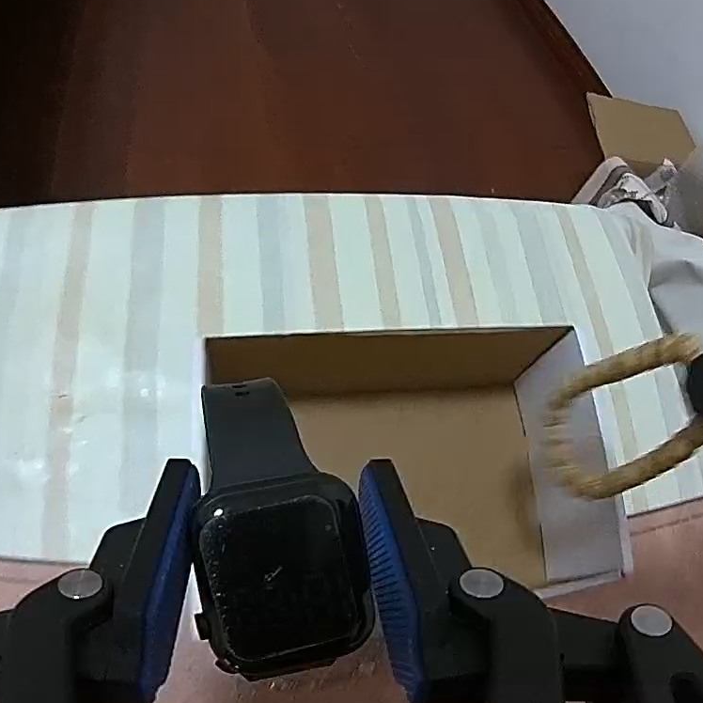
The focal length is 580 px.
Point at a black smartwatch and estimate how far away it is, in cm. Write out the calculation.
Pixel: (276, 583)
Edges: (195, 537), (360, 518)
Apparent size = √((360 − 195)² + (537 − 518)²) = 166 px
Actual size ≈ 3.1 cm
Depth = focal length × actual size ÷ apparent size = 580 × 3.1 ÷ 166 = 10.8 cm
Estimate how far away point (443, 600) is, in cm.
7.4
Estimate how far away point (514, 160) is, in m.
1.016
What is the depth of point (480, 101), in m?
1.084
